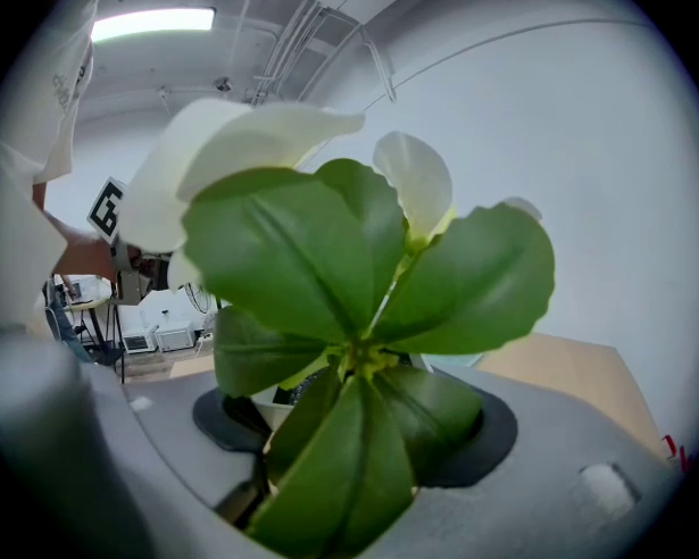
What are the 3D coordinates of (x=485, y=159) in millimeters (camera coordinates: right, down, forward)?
(563, -493, 512)

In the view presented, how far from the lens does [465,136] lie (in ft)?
1.79

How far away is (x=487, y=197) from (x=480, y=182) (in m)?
0.07

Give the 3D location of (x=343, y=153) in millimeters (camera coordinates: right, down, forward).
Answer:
(-44, -1020, 1214)

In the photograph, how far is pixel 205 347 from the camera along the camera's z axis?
150.1 centimetres

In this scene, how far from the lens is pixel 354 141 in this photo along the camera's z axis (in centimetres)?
109.6

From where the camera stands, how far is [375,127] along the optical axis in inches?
36.19

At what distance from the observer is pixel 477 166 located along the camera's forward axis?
544mm

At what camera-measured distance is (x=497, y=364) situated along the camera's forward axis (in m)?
0.33

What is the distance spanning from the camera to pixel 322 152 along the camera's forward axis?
146.2cm

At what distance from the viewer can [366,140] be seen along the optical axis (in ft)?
3.29

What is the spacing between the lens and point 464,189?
615 millimetres

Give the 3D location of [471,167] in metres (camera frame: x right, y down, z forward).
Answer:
(0.520, -0.477, 0.568)
